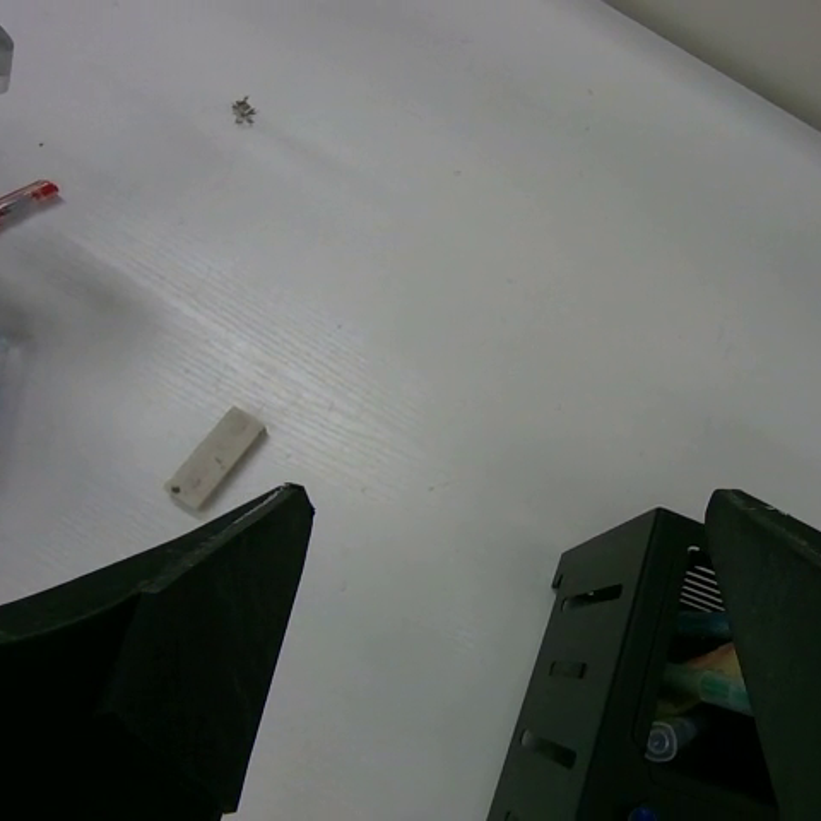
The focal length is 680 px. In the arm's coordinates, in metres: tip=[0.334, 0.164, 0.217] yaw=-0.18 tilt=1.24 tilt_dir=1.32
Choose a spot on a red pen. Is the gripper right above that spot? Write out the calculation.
Red pen: at (24, 200)
Going straight down, the gripper lands at: (418, 598)
Error right in the image ≈ -0.232 m
Error up in the image ≈ 0.208 m
Image right, in the arm's axes = (cos(yaw), sin(yaw)) = (cos(-0.18), sin(-0.18)) = (0.984, -0.179)
Image up, in the arm's axes = (-sin(yaw), cos(yaw)) = (0.179, 0.984)
Move = error right · image right + error up · image up = -0.232 · (0.984, -0.179) + 0.208 · (0.179, 0.984) = (-0.191, 0.246) m
New position = tip + move = (0.334, 0.164) + (-0.191, 0.246) = (0.143, 0.410) m
Distance to move = √((-0.191)² + 0.246²) = 0.311 m
Lined up (within 0.02 m)? 0.311 ≥ 0.02, so no
